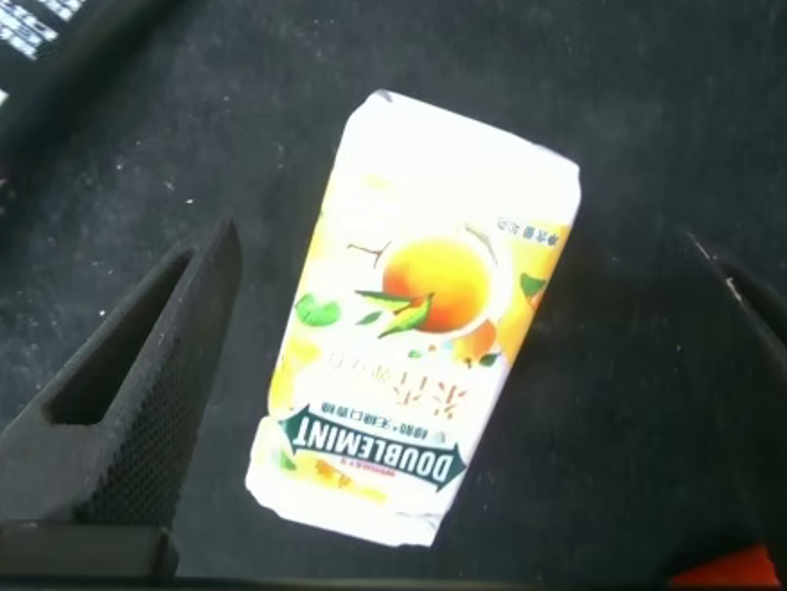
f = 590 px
1. How wide must the gripper open to fit around the white-and-yellow Doublemint gum pack located at x=421, y=365? In mm, please. Number only.
40
